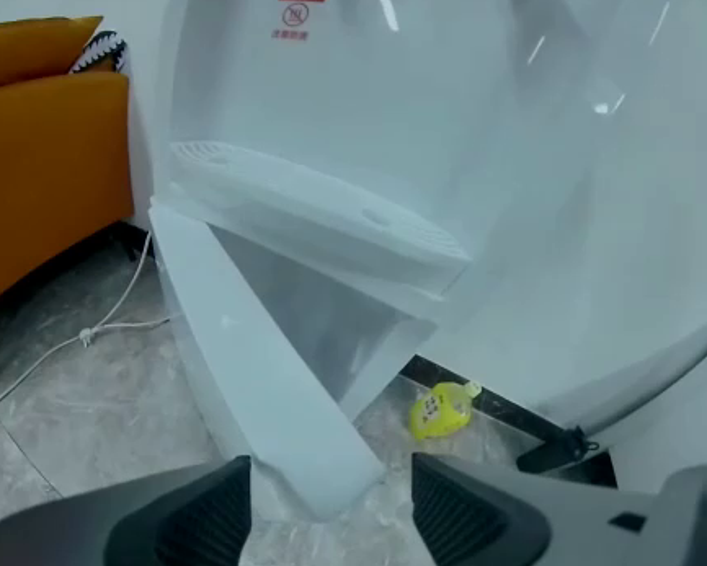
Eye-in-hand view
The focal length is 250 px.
1. What's the length of the vector from the surface at x=495, y=491 to the surface at x=484, y=420, in centimetres?
It's about 75.5 cm.
2. Quick one: depth of the surface at x=255, y=172, in centimetres?
Approximately 14.7 cm.
3. closer to camera: the surface at x=213, y=124 or the surface at x=111, y=387?
I'd say the surface at x=213, y=124.
4. So how far away from us is the surface at x=521, y=217 in this picture, in centimetres?
I'd say 13.5 cm.
5. How far is the surface at x=213, y=124 from the surface at x=255, y=172, in centimetres?
The distance is about 8.4 cm.
